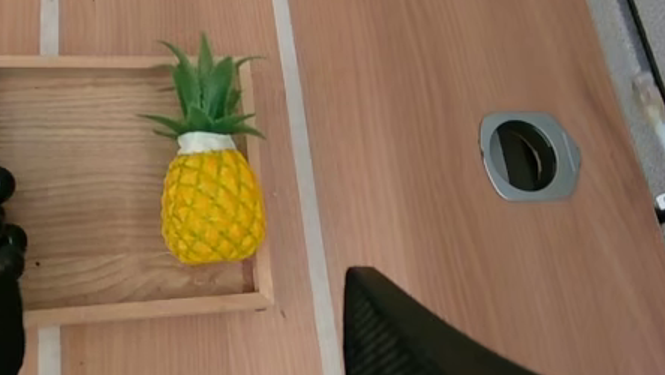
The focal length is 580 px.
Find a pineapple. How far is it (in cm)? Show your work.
Pixel: (211, 204)
Edge pixels: (195, 66), (222, 259)
Apparent size = sqrt((222 - 195)**2 + (259 - 66)**2) = 195 px
Actual size ~ 10.9 cm
Distance from the camera = focal length * actual size / apparent size = 580 * 10.9 / 195 = 32.4 cm
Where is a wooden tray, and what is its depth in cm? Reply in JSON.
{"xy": [89, 162], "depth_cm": 35.6}
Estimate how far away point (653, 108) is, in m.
0.435
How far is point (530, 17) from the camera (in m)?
0.470
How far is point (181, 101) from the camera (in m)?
0.329
